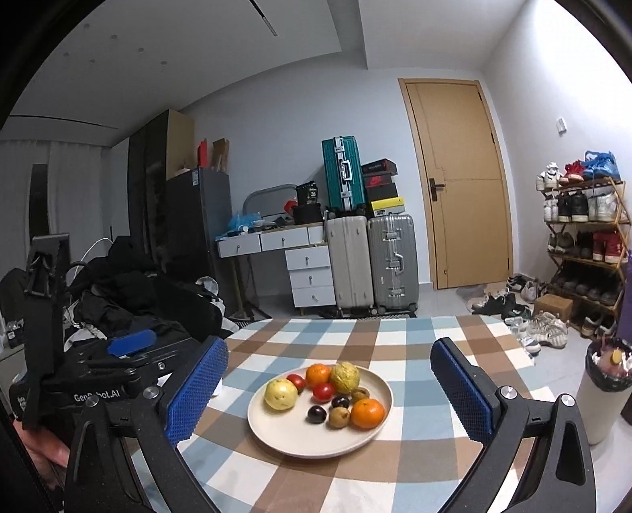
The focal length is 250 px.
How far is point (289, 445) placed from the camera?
9.65 inches

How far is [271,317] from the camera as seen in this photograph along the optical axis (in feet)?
7.553

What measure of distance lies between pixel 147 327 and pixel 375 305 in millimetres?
1757

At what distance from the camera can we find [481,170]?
6.874 feet

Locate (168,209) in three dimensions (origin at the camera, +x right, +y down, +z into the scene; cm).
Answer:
(-162.2, -53.8, 231.5)

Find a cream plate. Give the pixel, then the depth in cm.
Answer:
[294,435], 27.0 cm

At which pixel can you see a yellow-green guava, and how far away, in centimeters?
(280,394), 31.1 centimeters

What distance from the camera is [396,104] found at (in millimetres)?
2204

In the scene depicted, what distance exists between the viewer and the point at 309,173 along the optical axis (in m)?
2.500

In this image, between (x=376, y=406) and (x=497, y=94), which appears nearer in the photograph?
(x=376, y=406)

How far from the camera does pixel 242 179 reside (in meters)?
2.670

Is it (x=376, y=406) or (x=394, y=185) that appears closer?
(x=376, y=406)

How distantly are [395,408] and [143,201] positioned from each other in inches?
131.40

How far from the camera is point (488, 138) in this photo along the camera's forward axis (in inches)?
78.98

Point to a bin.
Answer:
(607, 391)

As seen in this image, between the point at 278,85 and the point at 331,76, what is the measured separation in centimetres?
64.2

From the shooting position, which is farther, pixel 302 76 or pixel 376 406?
pixel 302 76

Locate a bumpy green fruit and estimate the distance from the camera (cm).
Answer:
[345, 377], 34.4 cm

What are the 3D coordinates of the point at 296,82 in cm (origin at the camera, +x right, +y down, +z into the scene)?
(-25.5, -207.8, 239.1)

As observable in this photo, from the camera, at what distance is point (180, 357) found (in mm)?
119

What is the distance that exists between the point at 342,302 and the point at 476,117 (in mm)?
2527
